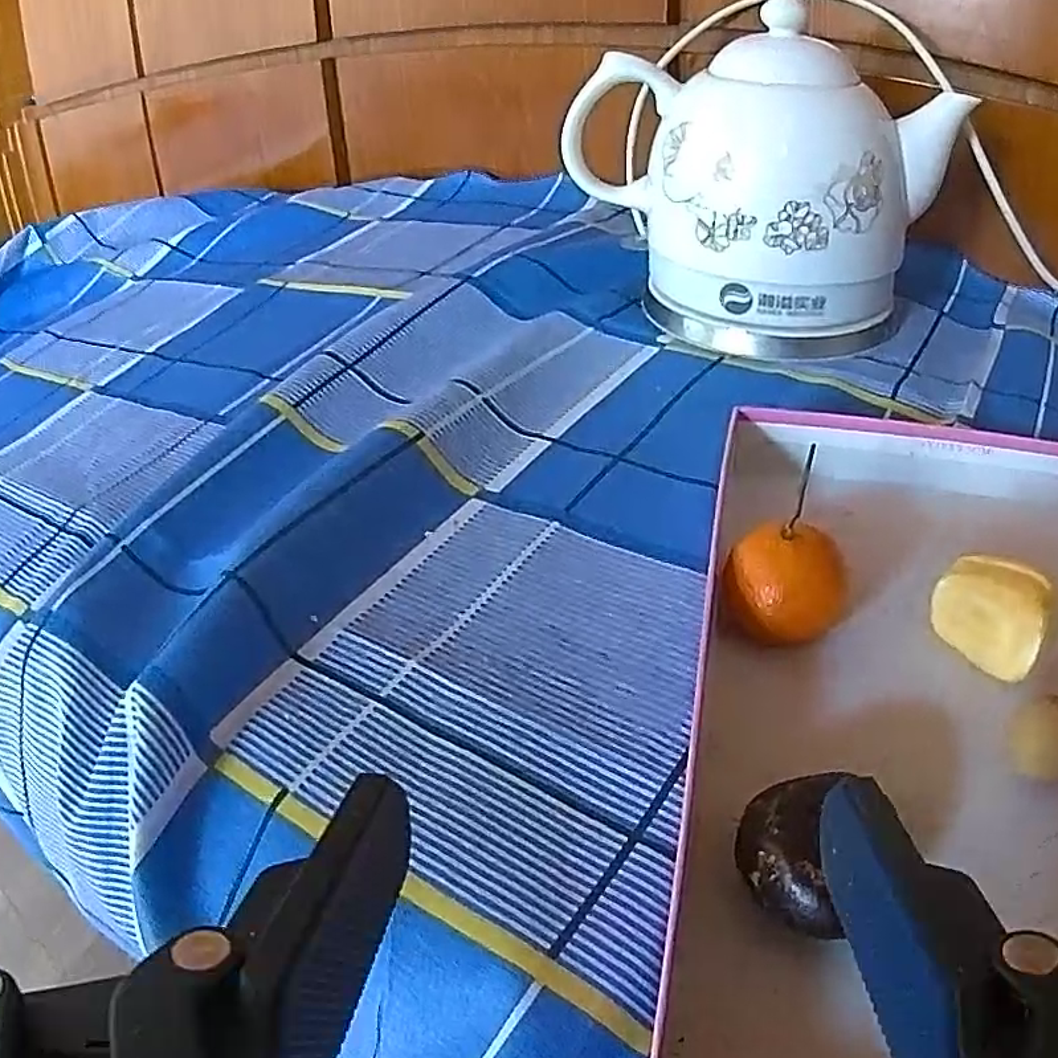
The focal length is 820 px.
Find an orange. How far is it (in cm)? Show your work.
Pixel: (784, 579)
Endpoints: (722, 583), (846, 583)
Size in the image = 846 - 722 = 124 px
Actual size ≈ 4.0 cm
Distance from the camera = focal length × actual size / size in the image = 820 × 4.0 / 124 = 26.5 cm
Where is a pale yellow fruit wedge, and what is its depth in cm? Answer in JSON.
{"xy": [989, 609], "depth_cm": 24.8}
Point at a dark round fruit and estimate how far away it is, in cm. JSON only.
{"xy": [776, 837], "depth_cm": 18.5}
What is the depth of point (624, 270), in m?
0.508
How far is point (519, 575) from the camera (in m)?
0.299
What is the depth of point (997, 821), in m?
0.211
